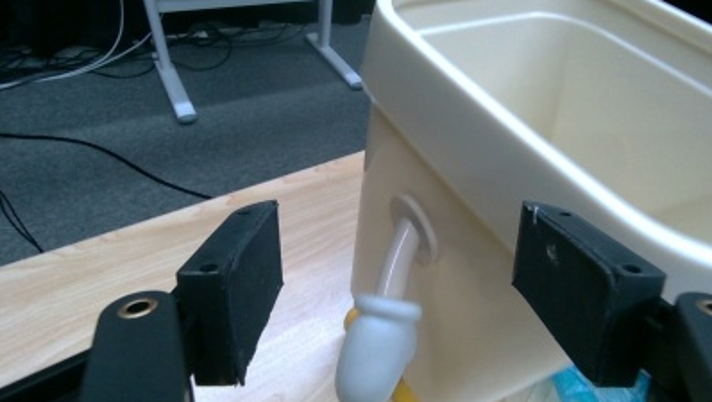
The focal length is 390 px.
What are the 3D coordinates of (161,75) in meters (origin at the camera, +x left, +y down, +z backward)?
(0.799, -0.515, -1.607)

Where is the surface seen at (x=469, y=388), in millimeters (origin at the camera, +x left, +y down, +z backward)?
(-62, 102, -207)

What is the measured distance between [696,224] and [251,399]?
338 millimetres

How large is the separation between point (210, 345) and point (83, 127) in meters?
1.64

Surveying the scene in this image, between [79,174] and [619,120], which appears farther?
[79,174]

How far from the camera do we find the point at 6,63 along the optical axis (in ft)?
5.11

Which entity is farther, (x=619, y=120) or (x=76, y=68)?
(x=76, y=68)

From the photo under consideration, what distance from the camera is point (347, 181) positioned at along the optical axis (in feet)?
1.66

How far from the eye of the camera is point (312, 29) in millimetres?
2093

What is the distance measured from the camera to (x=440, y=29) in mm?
199

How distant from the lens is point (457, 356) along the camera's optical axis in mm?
202

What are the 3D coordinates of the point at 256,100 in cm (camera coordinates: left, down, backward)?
(41.2, -41.6, -162.3)

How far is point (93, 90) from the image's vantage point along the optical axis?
1.53 m

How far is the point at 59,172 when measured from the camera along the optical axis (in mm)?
1240

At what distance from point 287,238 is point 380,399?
0.30m

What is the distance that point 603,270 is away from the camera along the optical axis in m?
0.07

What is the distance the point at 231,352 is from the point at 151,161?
1.43m

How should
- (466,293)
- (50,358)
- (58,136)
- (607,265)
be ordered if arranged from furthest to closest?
(58,136) > (50,358) > (466,293) > (607,265)

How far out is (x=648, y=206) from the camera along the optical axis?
0.770 feet

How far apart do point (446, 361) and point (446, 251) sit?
0.258 feet

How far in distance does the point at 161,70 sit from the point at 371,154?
1713mm

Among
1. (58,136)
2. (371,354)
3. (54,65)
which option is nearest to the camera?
(371,354)
